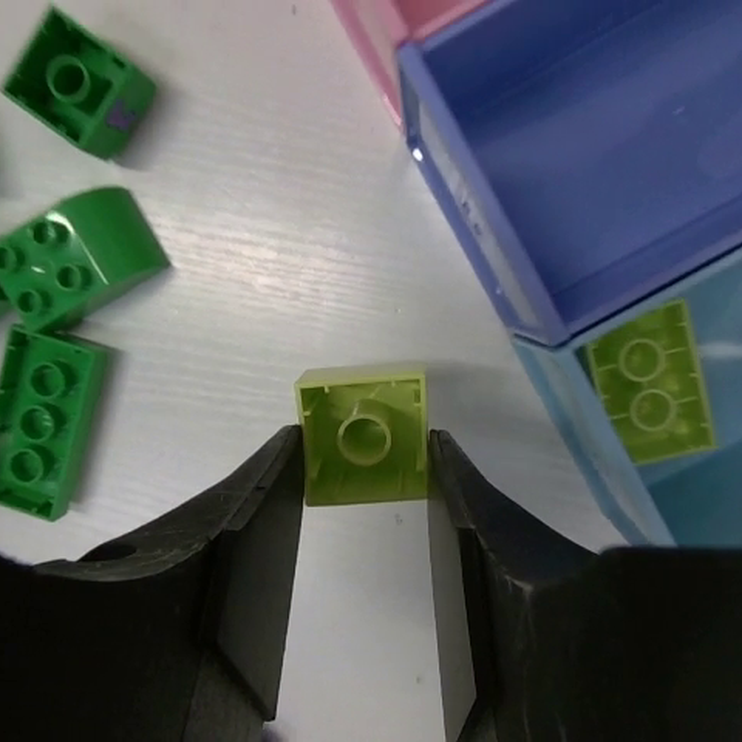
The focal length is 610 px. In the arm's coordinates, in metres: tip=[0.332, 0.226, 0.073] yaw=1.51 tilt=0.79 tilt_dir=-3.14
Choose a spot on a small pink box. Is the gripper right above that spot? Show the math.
Small pink box: at (377, 23)
Where the gripper would land: (367, 440)
Error right in the picture ≈ 0.003 m
Error up in the picture ≈ 0.096 m
Picture right, in the arm's axes = (cos(yaw), sin(yaw)) = (cos(1.51), sin(1.51)) = (0.061, 0.998)
Picture up, in the arm's axes = (-sin(yaw), cos(yaw)) = (-0.998, 0.061)
Move = error right · picture right + error up · picture up = 0.003 · (0.061, 0.998) + 0.096 · (-0.998, 0.061) = (-0.096, 0.009) m
New position = tip + move = (0.332, 0.226) + (-0.096, 0.009) = (0.236, 0.235) m
Length of the move = √((-0.096)² + 0.009²) = 0.096 m
Lined up (within 0.02 m)? 0.096 ≥ 0.02, so no
